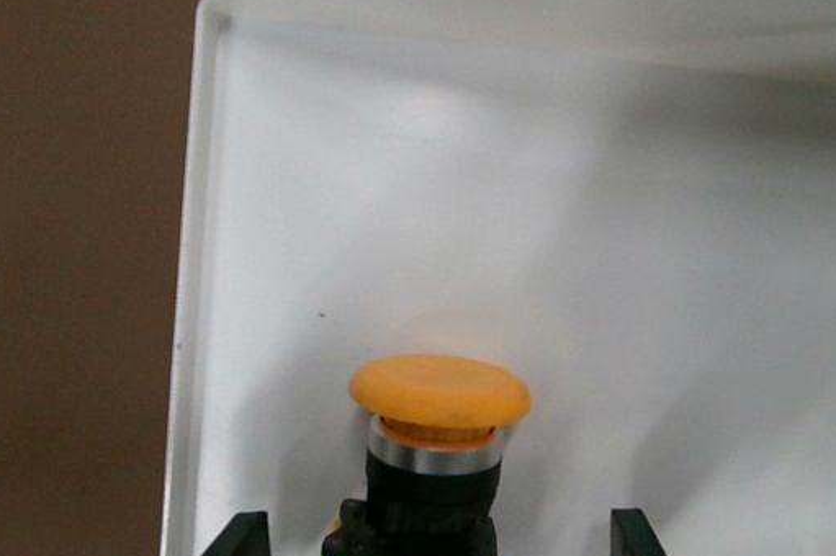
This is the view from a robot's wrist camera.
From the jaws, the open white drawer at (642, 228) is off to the right as seen in the photo.
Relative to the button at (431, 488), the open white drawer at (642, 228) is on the right in the image.
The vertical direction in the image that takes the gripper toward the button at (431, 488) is up.
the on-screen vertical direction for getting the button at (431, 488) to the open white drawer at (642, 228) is up
